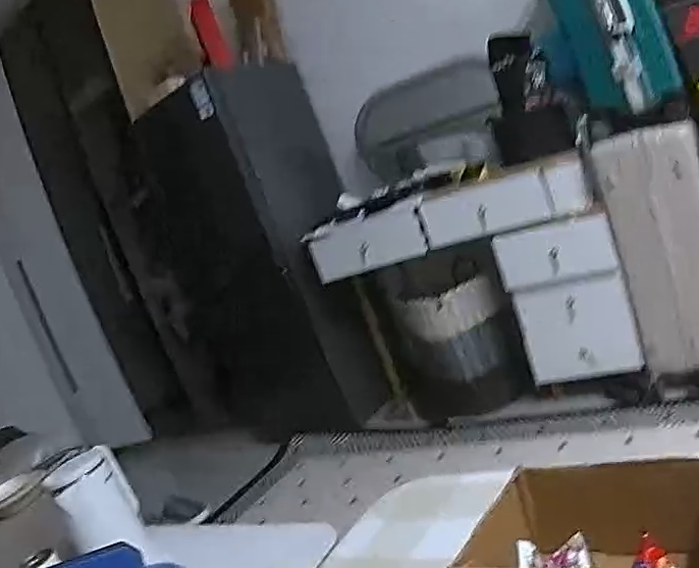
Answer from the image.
Is the distance from the camera to the spot at [312, 341] greater than the distance to the spot at [15, 399]? (Y/N)
Answer:
N
Need depth of the spot at [10, 220] from the camera.
Answer:
300cm
Estimate depth: the spot at [593, 340].
Answer:
172cm
Camera distance of the spot at [352, 124]?
Answer:
240cm
the depth at the spot at [304, 160]?
Answer:
232cm
Guess how far the spot at [337, 172] is from the lens.
Answer:
248cm
